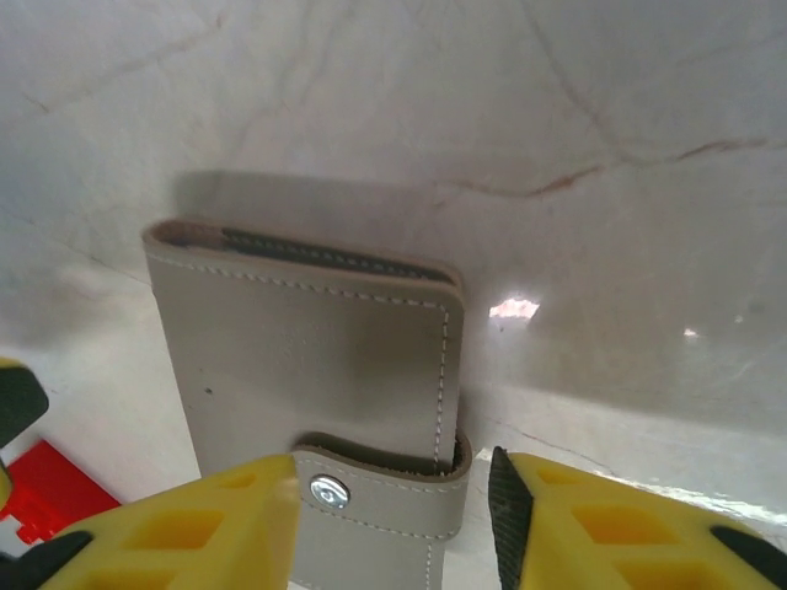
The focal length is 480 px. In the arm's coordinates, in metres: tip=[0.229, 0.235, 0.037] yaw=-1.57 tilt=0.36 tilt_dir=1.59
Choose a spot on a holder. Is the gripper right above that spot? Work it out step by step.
Holder: pixel (320, 357)
Spot straight below the gripper: (412, 442)
Gap right in the image ≈ -0.019 m
Gap up in the image ≈ 0.018 m
Image right, in the arm's axes = (cos(yaw), sin(yaw)) = (cos(-1.57), sin(-1.57)) = (0.001, -1.000)
Image up, in the arm's axes = (-sin(yaw), cos(yaw)) = (1.000, 0.001)
Move = gap right · image right + gap up · image up = -0.019 · (0.001, -1.000) + 0.018 · (1.000, 0.001) = (0.018, 0.019) m
Goal = tip + move = (0.229, 0.235) + (0.018, 0.019) = (0.247, 0.254) m
Length of the move = √(0.018² + 0.019²) = 0.026 m
Lined up (within 0.02 m)? 0.026 ≥ 0.02, so no
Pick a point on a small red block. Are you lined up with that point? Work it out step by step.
Small red block: pixel (43, 492)
Spot straight below the gripper: (412, 442)
Gap right in the image ≈ -0.163 m
Gap up in the image ≈ -0.087 m
Image right, in the arm's axes = (cos(yaw), sin(yaw)) = (cos(-1.57), sin(-1.57)) = (0.001, -1.000)
Image up, in the arm's axes = (-sin(yaw), cos(yaw)) = (1.000, 0.001)
Move = gap right · image right + gap up · image up = -0.163 · (0.001, -1.000) + (-0.087) · (1.000, 0.001) = (-0.087, 0.163) m
Goal = tip + move = (0.229, 0.235) + (-0.087, 0.163) = (0.142, 0.398) m
Length of the move = √((-0.087)² + 0.163²) = 0.185 m
Lined up (within 0.02 m)? 0.185 ≥ 0.02, so no
